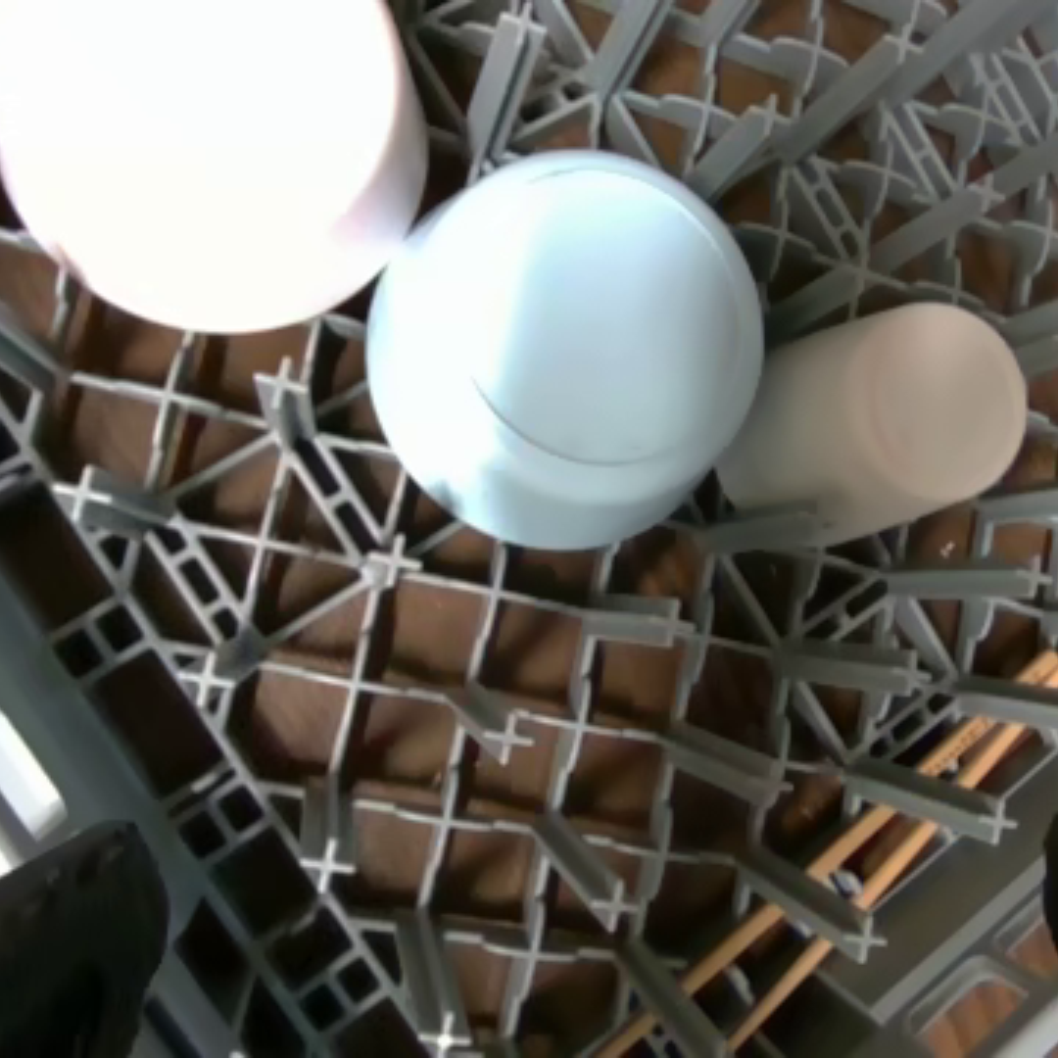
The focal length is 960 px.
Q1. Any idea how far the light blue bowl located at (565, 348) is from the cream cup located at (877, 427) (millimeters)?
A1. It's about 89 millimeters.

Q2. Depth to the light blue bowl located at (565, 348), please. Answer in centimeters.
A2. Its depth is about 25.2 centimeters.

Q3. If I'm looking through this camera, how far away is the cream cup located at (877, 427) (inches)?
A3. 10.4 inches or so.

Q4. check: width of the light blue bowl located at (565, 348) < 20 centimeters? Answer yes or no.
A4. yes

